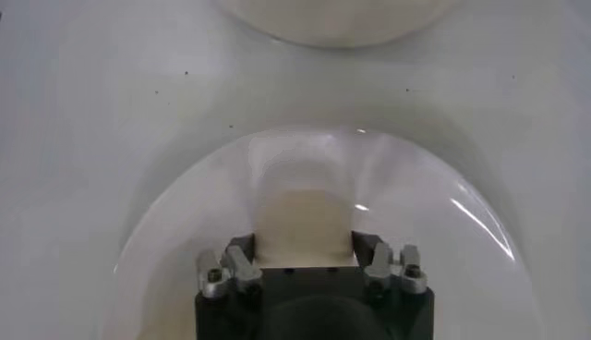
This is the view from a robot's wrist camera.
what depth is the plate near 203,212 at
Approx. 23.7 centimetres
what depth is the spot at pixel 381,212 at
Approx. 24.9 centimetres
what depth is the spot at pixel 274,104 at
Approx. 26.6 centimetres
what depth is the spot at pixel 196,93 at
Approx. 26.6 centimetres
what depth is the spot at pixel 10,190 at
Approx. 25.2 centimetres
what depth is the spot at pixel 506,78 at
Approx. 27.2 centimetres
